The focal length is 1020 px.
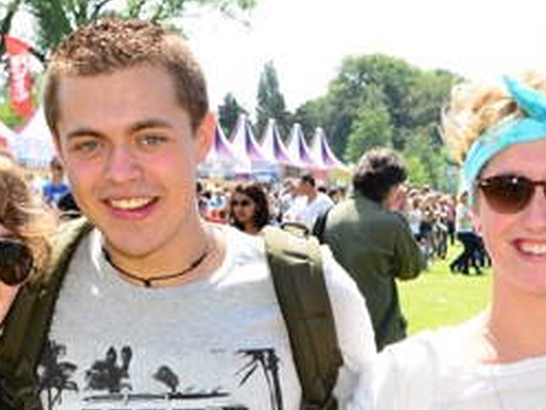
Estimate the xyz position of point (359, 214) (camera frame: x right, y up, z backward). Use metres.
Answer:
(0.67, -0.08, -7.80)

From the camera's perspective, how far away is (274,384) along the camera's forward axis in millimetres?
2618

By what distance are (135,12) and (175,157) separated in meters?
44.4

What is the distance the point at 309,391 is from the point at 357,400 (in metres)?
0.21

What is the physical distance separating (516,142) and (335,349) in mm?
709

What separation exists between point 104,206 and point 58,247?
293mm

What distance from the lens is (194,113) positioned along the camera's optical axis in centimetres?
285

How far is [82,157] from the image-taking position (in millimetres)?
2701

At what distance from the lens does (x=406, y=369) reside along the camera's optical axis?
7.89 ft

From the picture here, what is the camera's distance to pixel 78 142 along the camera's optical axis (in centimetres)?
271

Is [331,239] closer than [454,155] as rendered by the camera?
No

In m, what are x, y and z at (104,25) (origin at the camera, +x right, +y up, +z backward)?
(-0.43, 0.47, -2.82)

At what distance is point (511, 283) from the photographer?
7.75 ft

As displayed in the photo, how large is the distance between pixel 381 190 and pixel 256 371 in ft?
18.6

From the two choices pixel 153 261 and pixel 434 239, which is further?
pixel 434 239

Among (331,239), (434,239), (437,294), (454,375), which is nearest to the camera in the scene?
(454,375)

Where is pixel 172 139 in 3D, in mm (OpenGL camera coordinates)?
(-252, 164, -2715)

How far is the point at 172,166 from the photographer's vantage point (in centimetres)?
270

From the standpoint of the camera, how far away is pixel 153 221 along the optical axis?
2.67m

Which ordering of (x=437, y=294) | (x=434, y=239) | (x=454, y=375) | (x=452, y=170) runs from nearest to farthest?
1. (x=454, y=375)
2. (x=452, y=170)
3. (x=437, y=294)
4. (x=434, y=239)

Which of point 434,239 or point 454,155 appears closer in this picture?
point 454,155

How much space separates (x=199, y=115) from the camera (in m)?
2.88

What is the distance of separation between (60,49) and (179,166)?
1.37 feet
